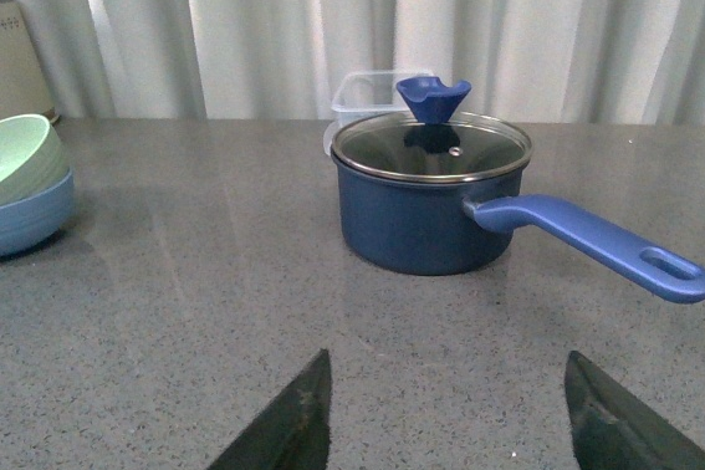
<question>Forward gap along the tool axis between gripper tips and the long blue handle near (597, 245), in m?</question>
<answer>0.16</answer>
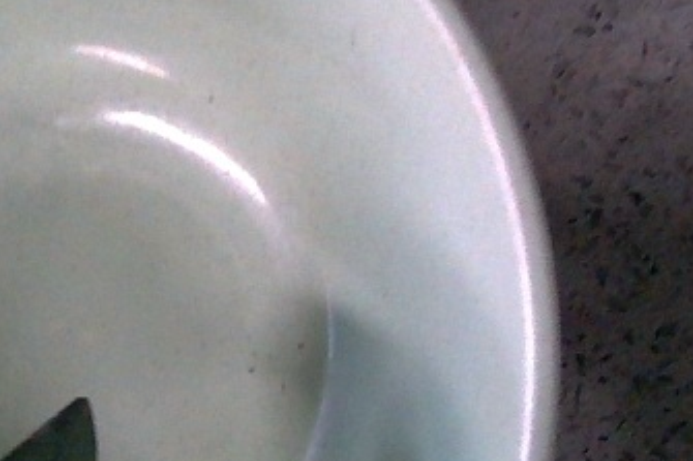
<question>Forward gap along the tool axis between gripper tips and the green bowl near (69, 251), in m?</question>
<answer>0.04</answer>
